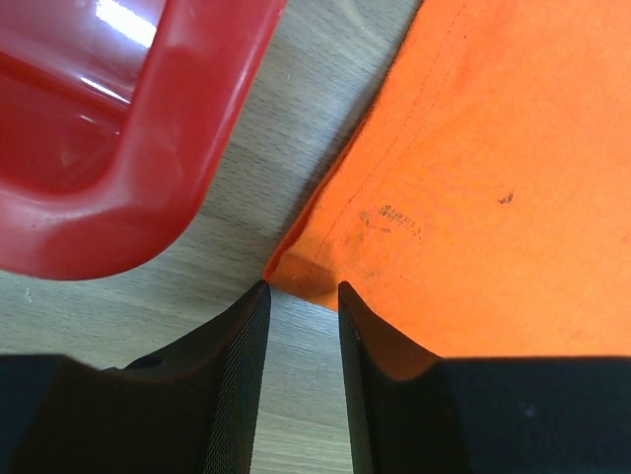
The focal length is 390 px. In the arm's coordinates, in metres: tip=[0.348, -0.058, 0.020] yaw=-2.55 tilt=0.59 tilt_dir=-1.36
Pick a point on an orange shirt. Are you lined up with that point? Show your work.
Orange shirt: at (493, 147)
Going straight down, the gripper lands at: (299, 286)
Gap right in the image ≈ 0.078 m
Gap up in the image ≈ 0.052 m
Image right, in the arm's axes = (cos(yaw), sin(yaw)) = (cos(-2.55), sin(-2.55)) = (-0.830, -0.558)
Image up, in the arm's axes = (-sin(yaw), cos(yaw)) = (0.558, -0.830)
Move = gap right · image right + gap up · image up = 0.078 · (-0.830, -0.558) + 0.052 · (0.558, -0.830) = (-0.036, -0.087) m
Goal = tip + move = (0.348, -0.058) + (-0.036, -0.087) = (0.312, -0.145) m
Distance to move = √((-0.036)² + (-0.087)²) = 0.094 m
Lined up (within 0.02 m)? 0.094 ≥ 0.02, so no
